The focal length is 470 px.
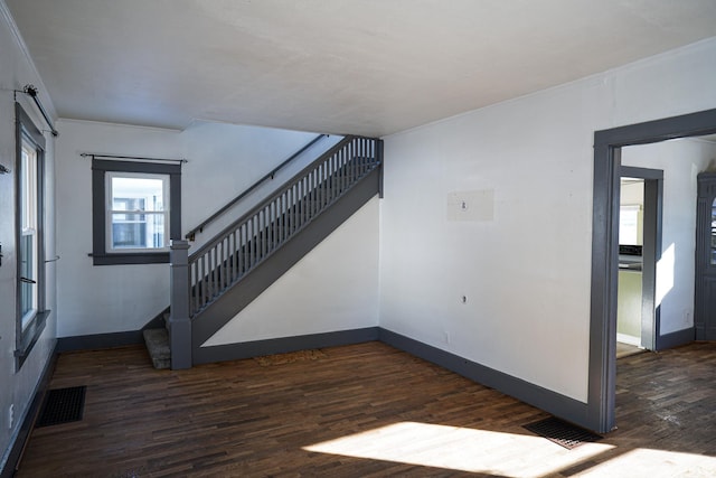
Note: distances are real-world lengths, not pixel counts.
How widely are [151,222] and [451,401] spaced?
4.25 m

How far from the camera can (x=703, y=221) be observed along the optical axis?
6188 mm

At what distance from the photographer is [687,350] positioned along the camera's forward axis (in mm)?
5746

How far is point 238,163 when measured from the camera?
645cm

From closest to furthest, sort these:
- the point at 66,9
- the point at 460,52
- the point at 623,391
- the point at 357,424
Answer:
the point at 66,9 → the point at 460,52 → the point at 357,424 → the point at 623,391

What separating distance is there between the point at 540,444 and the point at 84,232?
5.35 metres

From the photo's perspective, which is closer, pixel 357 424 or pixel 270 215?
pixel 357 424

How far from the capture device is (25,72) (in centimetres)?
321

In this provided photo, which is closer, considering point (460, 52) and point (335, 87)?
point (460, 52)

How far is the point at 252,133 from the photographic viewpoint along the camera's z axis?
6.55 m

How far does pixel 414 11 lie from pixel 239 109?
2642 millimetres

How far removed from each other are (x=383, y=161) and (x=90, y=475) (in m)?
4.56

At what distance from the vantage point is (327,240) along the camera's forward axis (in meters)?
5.96

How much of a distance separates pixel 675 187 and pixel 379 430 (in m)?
4.99

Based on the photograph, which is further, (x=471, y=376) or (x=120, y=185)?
(x=120, y=185)

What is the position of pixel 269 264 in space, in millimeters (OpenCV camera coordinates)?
(-1056, 305, 5582)

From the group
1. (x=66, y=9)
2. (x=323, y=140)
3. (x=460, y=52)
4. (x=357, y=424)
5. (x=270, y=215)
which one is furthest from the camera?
(x=323, y=140)

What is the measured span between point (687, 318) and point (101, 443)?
673cm

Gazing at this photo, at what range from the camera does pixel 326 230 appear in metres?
5.93

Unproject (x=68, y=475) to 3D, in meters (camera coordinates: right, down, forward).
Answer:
(-1.78, 1.45, 2.89)

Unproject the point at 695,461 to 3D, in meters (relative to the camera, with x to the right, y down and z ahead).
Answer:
(2.21, 1.46, 3.08)

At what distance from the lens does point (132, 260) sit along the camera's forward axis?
588 cm

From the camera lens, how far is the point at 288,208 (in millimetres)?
5844
